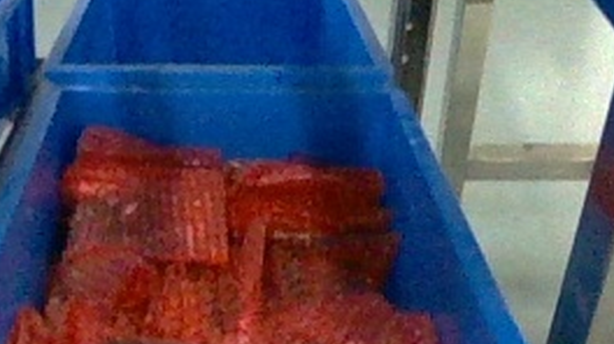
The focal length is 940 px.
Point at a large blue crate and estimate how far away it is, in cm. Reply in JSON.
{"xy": [150, 22], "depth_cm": 135.2}
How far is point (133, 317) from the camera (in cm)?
70.9
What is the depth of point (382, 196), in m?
0.869
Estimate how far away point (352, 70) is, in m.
0.939
